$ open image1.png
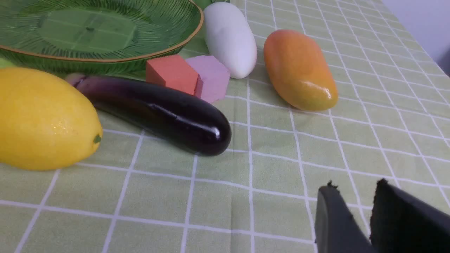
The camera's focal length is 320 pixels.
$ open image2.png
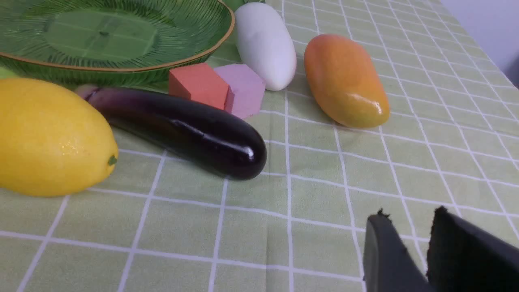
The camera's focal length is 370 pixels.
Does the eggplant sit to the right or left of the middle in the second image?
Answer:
Left
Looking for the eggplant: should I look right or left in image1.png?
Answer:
Left
